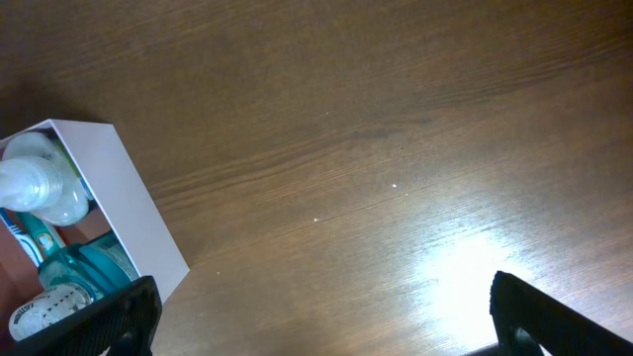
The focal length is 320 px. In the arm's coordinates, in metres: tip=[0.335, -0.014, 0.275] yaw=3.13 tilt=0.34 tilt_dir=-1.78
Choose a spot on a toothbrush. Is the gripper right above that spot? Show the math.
Toothbrush: at (25, 240)
Spot straight below the gripper: (298, 182)
Gap right in the picture ≈ -0.297 m
Gap up in the picture ≈ -0.060 m
Picture right, in the arm's axes = (cos(yaw), sin(yaw)) = (cos(3.13), sin(3.13)) = (-1.000, 0.012)
Picture up, in the arm's axes = (-sin(yaw), cos(yaw)) = (-0.012, -1.000)
Move = gap right × picture right + gap up × picture up = -0.297 × (-1.000, 0.012) + (-0.060) × (-0.012, -1.000) = (0.298, 0.056) m
Target = tip + move = (0.335, -0.014) + (0.298, 0.056) = (0.633, 0.042) m
Distance to move = √(0.298² + 0.056²) = 0.303 m
Lined up (within 0.02 m)? 0.303 ≥ 0.02, so no
